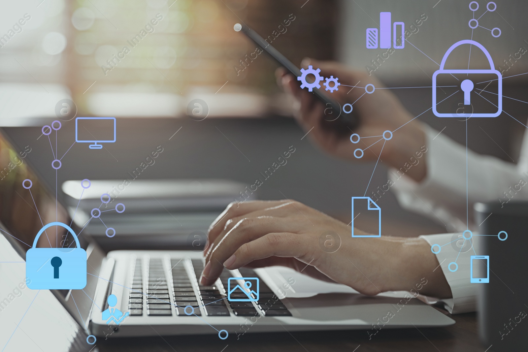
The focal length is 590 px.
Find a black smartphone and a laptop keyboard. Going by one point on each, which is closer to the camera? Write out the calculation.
Black smartphone: at (328, 102), depth ≈ 49.0 cm
Laptop keyboard: at (194, 293), depth ≈ 41.6 cm
Depths: 41.6 < 49.0
Closer to the camera: laptop keyboard
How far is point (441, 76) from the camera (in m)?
0.445
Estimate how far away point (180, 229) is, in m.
0.623
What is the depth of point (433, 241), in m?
0.445
